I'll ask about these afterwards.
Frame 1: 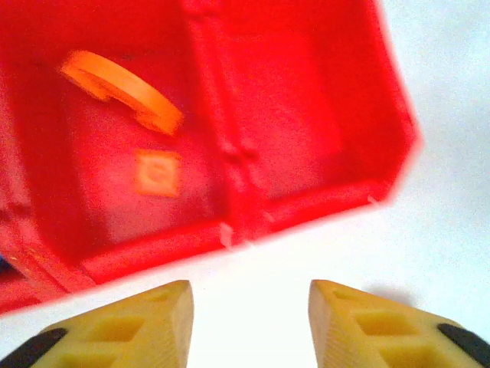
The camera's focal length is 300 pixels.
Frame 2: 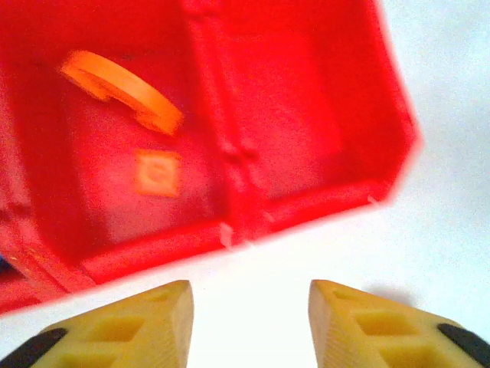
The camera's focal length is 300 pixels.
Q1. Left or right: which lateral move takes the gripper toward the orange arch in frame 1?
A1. Left

